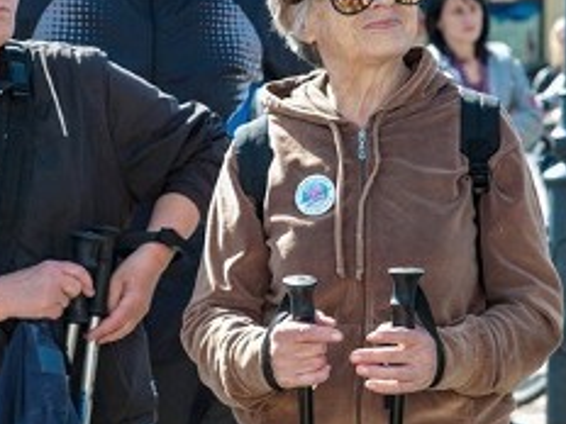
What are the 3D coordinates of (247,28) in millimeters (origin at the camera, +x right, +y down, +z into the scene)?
(-85, -443, 4389)

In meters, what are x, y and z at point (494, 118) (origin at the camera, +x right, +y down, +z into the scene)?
(0.39, -0.17, 3.34)

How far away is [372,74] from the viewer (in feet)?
11.1

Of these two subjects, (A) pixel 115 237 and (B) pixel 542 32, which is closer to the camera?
(A) pixel 115 237

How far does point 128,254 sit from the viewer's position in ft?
11.8

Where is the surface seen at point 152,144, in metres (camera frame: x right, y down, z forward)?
(-0.26, -0.14, 3.68)

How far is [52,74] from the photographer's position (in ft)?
11.7

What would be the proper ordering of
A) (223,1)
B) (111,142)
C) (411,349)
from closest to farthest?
(411,349), (111,142), (223,1)

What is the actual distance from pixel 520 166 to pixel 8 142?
3.15ft

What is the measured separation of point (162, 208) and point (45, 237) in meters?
0.31

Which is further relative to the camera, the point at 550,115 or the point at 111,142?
the point at 550,115

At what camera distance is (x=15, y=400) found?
10.7 ft

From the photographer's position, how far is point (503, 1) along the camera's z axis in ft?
125

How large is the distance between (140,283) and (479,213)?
67 centimetres

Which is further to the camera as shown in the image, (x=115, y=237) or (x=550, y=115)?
(x=550, y=115)

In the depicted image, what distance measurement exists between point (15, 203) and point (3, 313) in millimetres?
247

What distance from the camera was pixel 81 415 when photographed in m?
3.46

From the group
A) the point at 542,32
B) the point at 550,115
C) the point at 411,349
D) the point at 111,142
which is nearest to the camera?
the point at 411,349

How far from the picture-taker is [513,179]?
3.31 metres

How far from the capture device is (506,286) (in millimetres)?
3319

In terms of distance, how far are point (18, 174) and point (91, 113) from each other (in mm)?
226

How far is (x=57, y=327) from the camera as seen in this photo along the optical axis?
3.43 meters

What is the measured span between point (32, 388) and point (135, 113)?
0.67 meters
